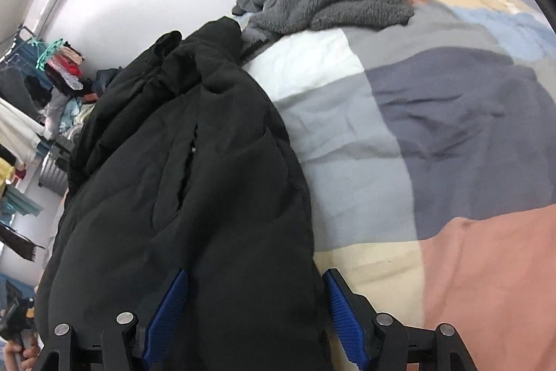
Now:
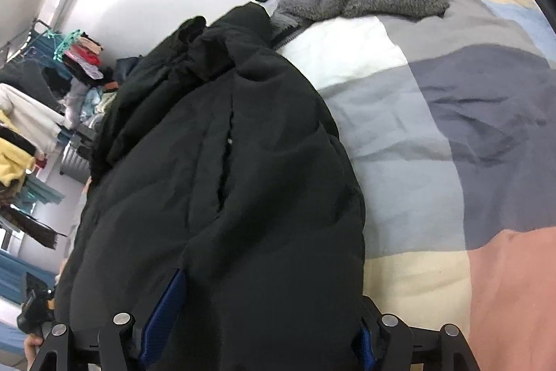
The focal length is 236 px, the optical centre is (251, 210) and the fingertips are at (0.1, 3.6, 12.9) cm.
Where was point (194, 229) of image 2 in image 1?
[158, 229]
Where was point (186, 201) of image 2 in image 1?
[152, 204]
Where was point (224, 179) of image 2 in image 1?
[185, 182]
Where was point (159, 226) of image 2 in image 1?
[128, 228]
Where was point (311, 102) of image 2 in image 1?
[261, 110]
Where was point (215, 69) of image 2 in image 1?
[185, 83]
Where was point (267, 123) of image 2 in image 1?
[222, 130]
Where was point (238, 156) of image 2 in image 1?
[197, 161]
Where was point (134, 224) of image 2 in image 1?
[107, 228]
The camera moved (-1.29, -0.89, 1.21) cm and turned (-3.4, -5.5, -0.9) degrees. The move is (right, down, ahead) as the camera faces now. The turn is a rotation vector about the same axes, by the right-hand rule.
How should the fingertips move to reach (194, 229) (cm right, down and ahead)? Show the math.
Same point in image 1: (158, 229)
Lens distortion: small
Corrected for the turn = (158, 229) rotated by (3.4, 5.5, 0.9) degrees = (183, 213)
Disparity in y = 213 - 229 = -16 px
Pixels from centre = 213 - 210 = 3 px
Depth = (focal length * move down - pixels from centre * move ahead) / disparity = (236 * (-0.89) - 3 * 1.21) / (-16) = (-210.04 - 3.63) / (-16) = -213.67 / (-16) = 13.4 cm
Right of the camera = (x - centre x) * depth / focal length = (194 - 251) * 13.4 / 236 = -3.2 cm
Down from the camera = (y - centre y) * depth / focal length = (229 - 210) * 13.4 / 236 = 1.1 cm
Offset = (right, down, depth) - fingertips = (-3.2, 1.1, 13.4) - (0.1, 3.6, 12.9) = (-3.3, -2.5, 0.5) cm
Between the fingers? no
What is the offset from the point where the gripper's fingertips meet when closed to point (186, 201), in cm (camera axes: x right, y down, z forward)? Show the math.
Same point in image 1: (152, 204)
Lens distortion: small
Corrected for the turn = (152, 204) rotated by (3.4, 5.5, 0.9) degrees = (178, 189)
Disparity in y = 189 - 201 = -12 px
Pixels from centre = 189 - 210 = -21 px
Depth = (focal length * move down - pixels from centre * move ahead) / disparity = (236 * (-0.89) - (-21) * 1.21) / (-12) = (-210.04 - (-25.41)) / (-12) = -184.63 / (-12) = 15.4 cm
Right of the camera ≈ -4.4 cm
Down from the camera ≈ -0.6 cm
Offset = (right, down, depth) - fingertips = (-4.4, -0.6, 15.4) - (0.1, 3.6, 12.9) = (-4.5, -4.2, 2.5) cm
Between the fingers? no
